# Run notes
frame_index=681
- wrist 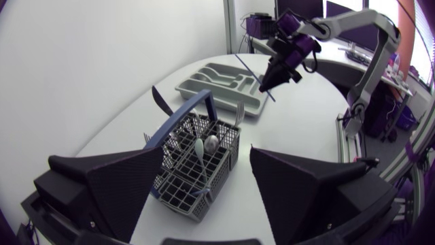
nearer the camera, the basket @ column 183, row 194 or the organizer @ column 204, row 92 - the basket
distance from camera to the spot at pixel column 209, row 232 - 265mm
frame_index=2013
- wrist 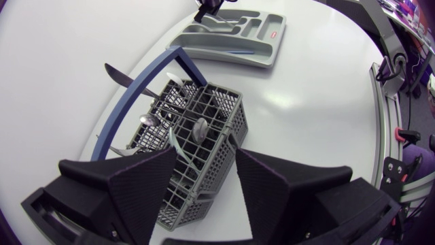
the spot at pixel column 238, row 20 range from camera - 540mm
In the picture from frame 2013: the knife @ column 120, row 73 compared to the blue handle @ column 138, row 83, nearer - the blue handle
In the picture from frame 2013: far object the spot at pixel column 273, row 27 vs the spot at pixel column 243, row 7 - the spot at pixel column 243, row 7
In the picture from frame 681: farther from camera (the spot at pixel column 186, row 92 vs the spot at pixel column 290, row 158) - the spot at pixel column 186, row 92
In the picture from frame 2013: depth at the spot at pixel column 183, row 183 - 181mm
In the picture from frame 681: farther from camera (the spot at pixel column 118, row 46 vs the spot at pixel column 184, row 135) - the spot at pixel column 118, row 46
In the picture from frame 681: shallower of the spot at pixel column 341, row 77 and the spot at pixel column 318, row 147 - the spot at pixel column 318, row 147
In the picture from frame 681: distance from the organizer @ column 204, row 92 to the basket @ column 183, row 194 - 199mm
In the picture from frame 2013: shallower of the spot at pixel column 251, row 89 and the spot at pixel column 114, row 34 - the spot at pixel column 251, row 89
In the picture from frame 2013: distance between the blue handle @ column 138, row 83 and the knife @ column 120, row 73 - 89mm
